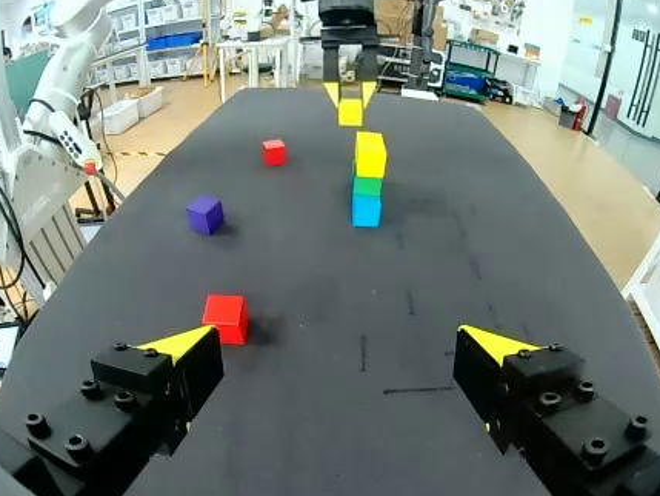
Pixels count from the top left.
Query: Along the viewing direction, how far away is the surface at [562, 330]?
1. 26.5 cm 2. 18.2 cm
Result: 1. 26.5 cm
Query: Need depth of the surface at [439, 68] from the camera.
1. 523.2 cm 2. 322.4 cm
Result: 2. 322.4 cm
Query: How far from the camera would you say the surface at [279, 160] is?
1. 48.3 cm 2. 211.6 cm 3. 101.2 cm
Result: 1. 48.3 cm
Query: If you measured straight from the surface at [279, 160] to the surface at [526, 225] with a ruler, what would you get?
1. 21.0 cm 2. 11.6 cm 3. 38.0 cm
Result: 3. 38.0 cm
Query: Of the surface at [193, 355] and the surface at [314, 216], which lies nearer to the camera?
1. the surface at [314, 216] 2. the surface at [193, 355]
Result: 2. the surface at [193, 355]
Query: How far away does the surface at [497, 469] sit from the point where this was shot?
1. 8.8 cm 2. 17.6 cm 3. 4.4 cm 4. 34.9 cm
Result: 2. 17.6 cm
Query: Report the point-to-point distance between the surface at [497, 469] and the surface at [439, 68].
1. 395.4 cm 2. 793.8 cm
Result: 1. 395.4 cm
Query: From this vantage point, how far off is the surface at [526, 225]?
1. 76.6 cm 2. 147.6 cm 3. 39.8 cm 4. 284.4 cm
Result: 3. 39.8 cm
